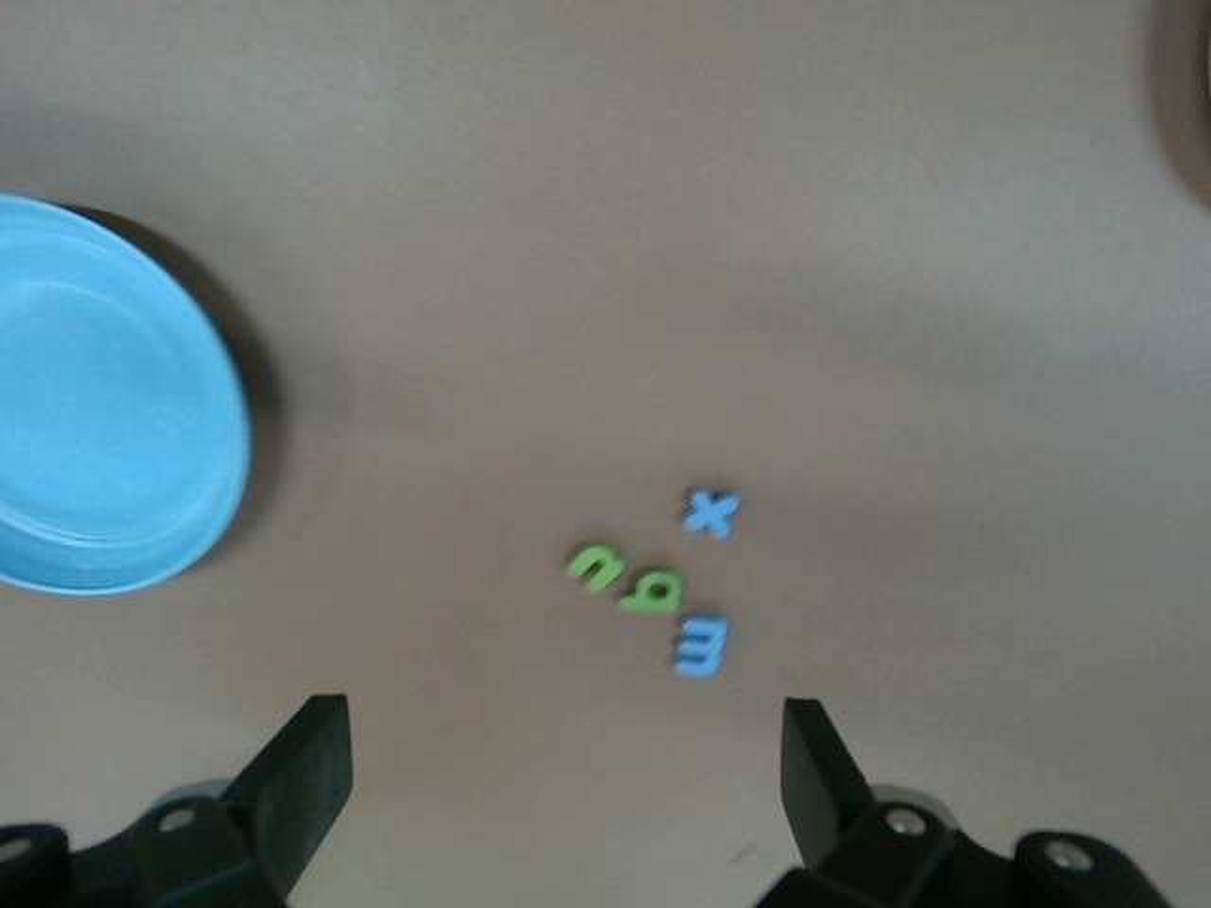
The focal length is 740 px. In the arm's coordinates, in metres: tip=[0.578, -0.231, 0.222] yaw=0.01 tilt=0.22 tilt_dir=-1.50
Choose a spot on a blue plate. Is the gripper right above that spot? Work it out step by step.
Blue plate: pixel (123, 415)
Going straight down, the gripper lands at: (584, 447)
Error right in the image ≈ -0.235 m
Error up in the image ≈ 0.023 m
Image right, in the arm's axes = (cos(yaw), sin(yaw)) = (cos(0.01), sin(0.01)) = (1.000, 0.010)
Image up, in the arm's axes = (-sin(yaw), cos(yaw)) = (-0.010, 1.000)
Move = error right · image right + error up · image up = -0.235 · (1.000, 0.010) + 0.023 · (-0.010, 1.000) = (-0.235, 0.021) m
New position = tip + move = (0.578, -0.231) + (-0.235, 0.021) = (0.343, -0.210) m
Length of the move = √((-0.235)² + 0.021²) = 0.236 m
Lined up (within 0.02 m)? 0.236 ≥ 0.02, so no
